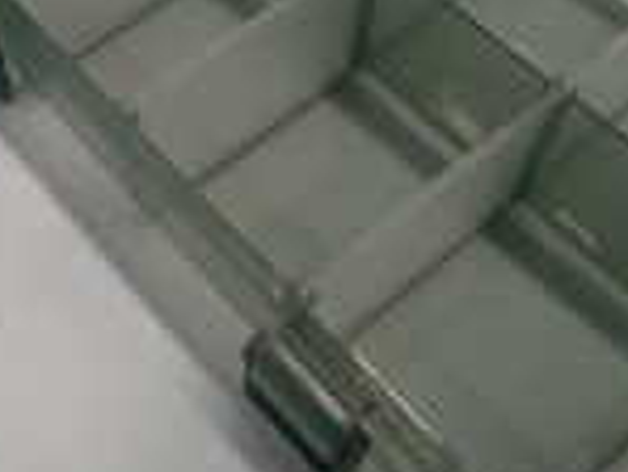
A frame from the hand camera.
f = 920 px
### pixel (335, 18) further from lens than pixel (520, 40)
nope

### Give me the range from the camera to the box at (440, 120).
roughly 0.211 m

### Give an estimate of the distance between pixel (335, 18) and the box at (440, 120).
roughly 0.034 m

### What's the z-distance of pixel (592, 330) from the camera?
roughly 0.197 m

